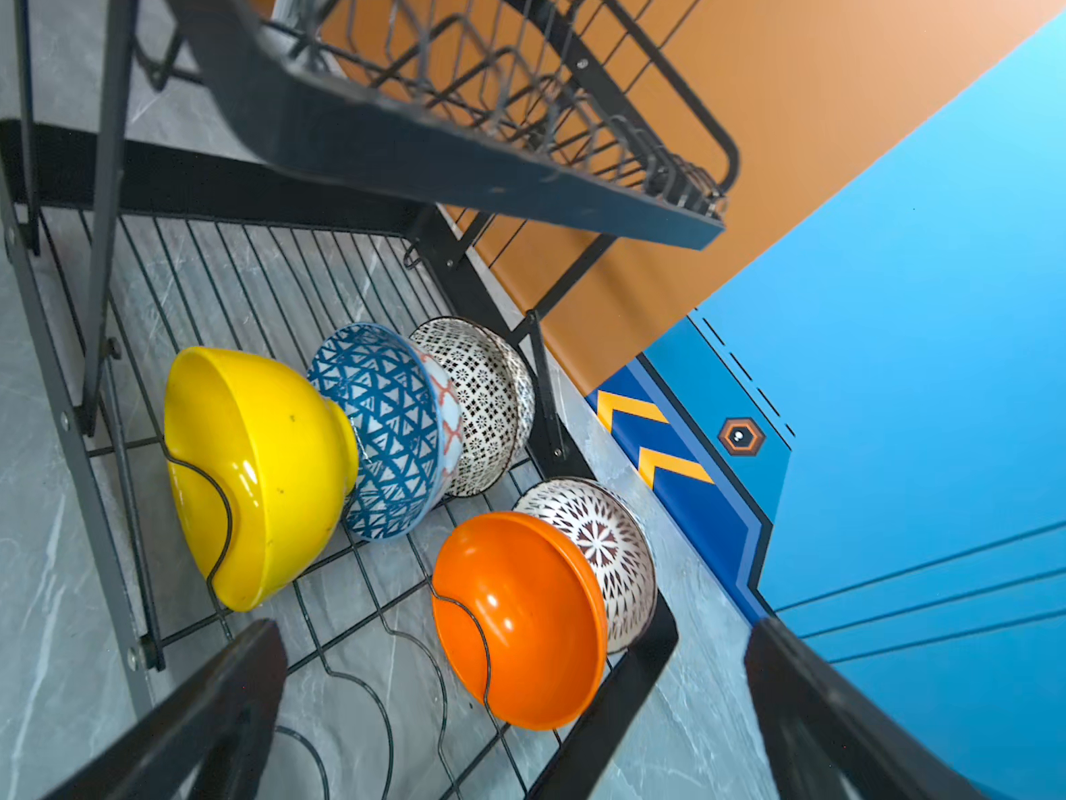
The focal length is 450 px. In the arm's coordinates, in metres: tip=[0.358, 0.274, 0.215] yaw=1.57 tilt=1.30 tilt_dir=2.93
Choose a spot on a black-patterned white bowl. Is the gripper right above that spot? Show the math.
Black-patterned white bowl: pixel (571, 503)
Going straight down, the gripper lands at: (257, 758)
Offset right in the image ≈ 0.122 m
Offset up in the image ≈ 0.127 m
Image right, in the arm's axes = (cos(yaw), sin(yaw)) = (cos(1.57), sin(1.57)) = (0.001, 1.000)
Image up, in the arm's axes = (-sin(yaw), cos(yaw)) = (-1.000, 0.001)
Move = offset right · image right + offset up · image up = 0.122 · (0.001, 1.000) + 0.127 · (-1.000, 0.001) = (-0.127, 0.122) m
Target = tip + move = (0.358, 0.274) + (-0.127, 0.122) = (0.231, 0.396) m
Distance to move = √((-0.127)² + 0.122²) = 0.176 m
Lined up (within 0.02 m)? 0.176 ≥ 0.02, so no
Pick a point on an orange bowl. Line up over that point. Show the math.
Orange bowl: pixel (509, 566)
Going straight down, the gripper lands at: (257, 758)
Offset right in the image ≈ 0.100 m
Offset up in the image ≈ 0.095 m
Image right, in the arm's axes = (cos(yaw), sin(yaw)) = (cos(1.57), sin(1.57)) = (0.001, 1.000)
Image up, in the arm's axes = (-sin(yaw), cos(yaw)) = (-1.000, 0.001)
Move = offset right · image right + offset up · image up = 0.100 · (0.001, 1.000) + 0.095 · (-1.000, 0.001) = (-0.095, 0.100) m
Target = tip + move = (0.358, 0.274) + (-0.095, 0.100) = (0.263, 0.374) m
Distance to move = √((-0.095)² + 0.100²) = 0.138 m
Already lined up (within 0.02 m)? 0.138 ≥ 0.02, so no
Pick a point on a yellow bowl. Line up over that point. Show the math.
Yellow bowl: pixel (252, 424)
Going straight down, the gripper lands at: (257, 758)
Offset right in the image ≈ -0.064 m
Offset up in the image ≈ 0.082 m
Image right, in the arm's axes = (cos(yaw), sin(yaw)) = (cos(1.57), sin(1.57)) = (0.001, 1.000)
Image up, in the arm's axes = (-sin(yaw), cos(yaw)) = (-1.000, 0.001)
Move = offset right · image right + offset up · image up = -0.064 · (0.001, 1.000) + 0.082 · (-1.000, 0.001) = (-0.082, -0.064) m
Target = tip + move = (0.358, 0.274) + (-0.082, -0.064) = (0.276, 0.210) m
Distance to move = √((-0.082)² + (-0.064)²) = 0.104 m
Already lined up (within 0.02 m)? 0.104 ≥ 0.02, so no
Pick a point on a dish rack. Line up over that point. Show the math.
Dish rack: pixel (167, 248)
Going straight down, the gripper lands at: (257, 758)
Offset right in the image ≈ -0.162 m
Offset up in the image ≈ 0.252 m
Image right, in the arm's axes = (cos(yaw), sin(yaw)) = (cos(1.57), sin(1.57)) = (0.001, 1.000)
Image up, in the arm's axes = (-sin(yaw), cos(yaw)) = (-1.000, 0.001)
Move = offset right · image right + offset up · image up = -0.162 · (0.001, 1.000) + 0.252 · (-1.000, 0.001) = (-0.252, -0.162) m
Target = tip + move = (0.358, 0.274) + (-0.252, -0.162) = (0.106, 0.112) m
Distance to move = √((-0.252)² + (-0.162)²) = 0.300 m
Already lined up (within 0.02 m)? 0.300 ≥ 0.02, so no
